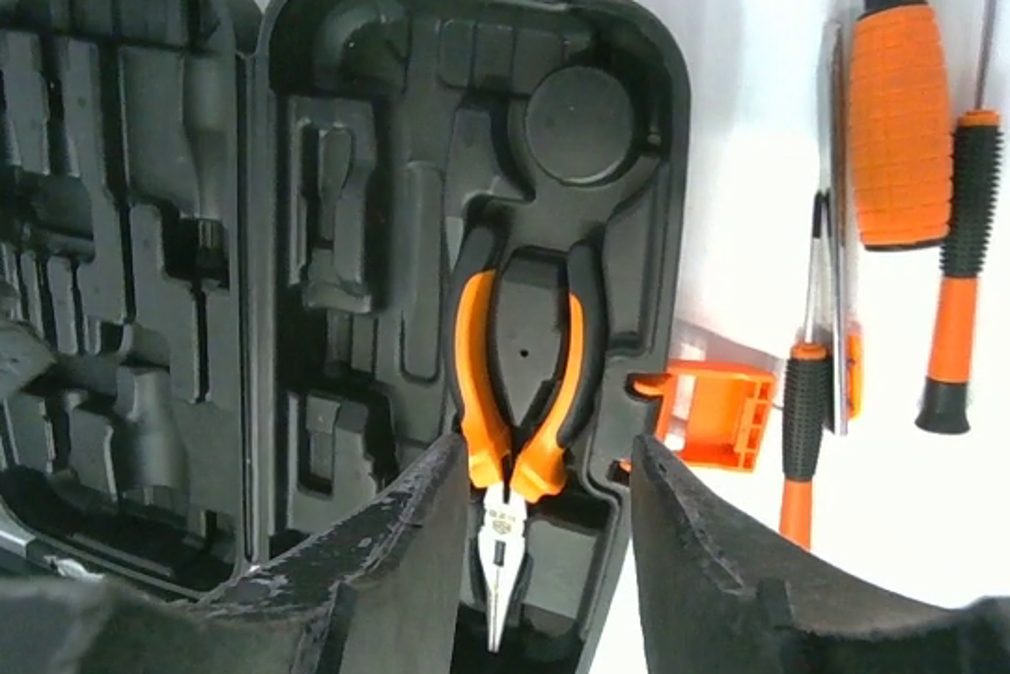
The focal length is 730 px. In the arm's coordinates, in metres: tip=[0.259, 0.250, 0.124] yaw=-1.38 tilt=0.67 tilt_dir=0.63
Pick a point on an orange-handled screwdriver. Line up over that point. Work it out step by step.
Orange-handled screwdriver: pixel (900, 165)
Going straight down, the gripper lands at: (634, 343)
Offset right in the image ≈ 0.070 m
Offset up in the image ≈ 0.054 m
Image right, in the arm's axes = (cos(yaw), sin(yaw)) = (cos(-1.38), sin(-1.38)) = (0.190, -0.982)
Image up, in the arm's axes = (-sin(yaw), cos(yaw)) = (0.982, 0.190)
Move = offset right × image right + offset up × image up = 0.070 × (0.190, -0.982) + 0.054 × (0.982, 0.190) = (0.066, -0.058) m
New position = tip + move = (0.259, 0.250) + (0.066, -0.058) = (0.325, 0.192) m
Length of the move = √(0.066² + (-0.058)²) = 0.088 m
Lined up already (within 0.02 m)? 0.088 ≥ 0.02, so no
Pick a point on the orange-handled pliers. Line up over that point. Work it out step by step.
Orange-handled pliers: pixel (540, 469)
Going straight down, the gripper lands at: (634, 343)
Offset right in the image ≈ -0.032 m
Offset up in the image ≈ -0.050 m
Image right, in the arm's axes = (cos(yaw), sin(yaw)) = (cos(-1.38), sin(-1.38)) = (0.190, -0.982)
Image up, in the arm's axes = (-sin(yaw), cos(yaw)) = (0.982, 0.190)
Move = offset right × image right + offset up × image up = -0.032 × (0.190, -0.982) + (-0.050) × (0.982, 0.190) = (-0.055, 0.022) m
New position = tip + move = (0.259, 0.250) + (-0.055, 0.022) = (0.204, 0.272) m
Length of the move = √((-0.055)² + 0.022²) = 0.059 m
Lined up already (within 0.02 m)? 0.059 ≥ 0.02, so no
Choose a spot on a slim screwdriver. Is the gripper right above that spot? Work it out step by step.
Slim screwdriver: pixel (981, 127)
Going straight down, the gripper lands at: (634, 343)
Offset right in the image ≈ 0.092 m
Offset up in the image ≈ 0.064 m
Image right, in the arm's axes = (cos(yaw), sin(yaw)) = (cos(-1.38), sin(-1.38)) = (0.190, -0.982)
Image up, in the arm's axes = (-sin(yaw), cos(yaw)) = (0.982, 0.190)
Move = offset right × image right + offset up × image up = 0.092 × (0.190, -0.982) + 0.064 × (0.982, 0.190) = (0.080, -0.078) m
New position = tip + move = (0.259, 0.250) + (0.080, -0.078) = (0.339, 0.172) m
Length of the move = √(0.080² + (-0.078)²) = 0.112 m
Lined up (within 0.02 m)? 0.112 ≥ 0.02, so no
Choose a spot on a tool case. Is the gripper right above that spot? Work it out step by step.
Tool case: pixel (224, 196)
Going straight down, the gripper lands at: (634, 343)
Offset right in the image ≈ -0.164 m
Offset up in the image ≈ 0.040 m
Image right, in the arm's axes = (cos(yaw), sin(yaw)) = (cos(-1.38), sin(-1.38)) = (0.190, -0.982)
Image up, in the arm's axes = (-sin(yaw), cos(yaw)) = (0.982, 0.190)
Move = offset right × image right + offset up × image up = -0.164 × (0.190, -0.982) + 0.040 × (0.982, 0.190) = (0.008, 0.169) m
New position = tip + move = (0.259, 0.250) + (0.008, 0.169) = (0.267, 0.419) m
Length of the move = √(0.008² + 0.169²) = 0.169 m
Lined up (within 0.02 m)? 0.169 ≥ 0.02, so no
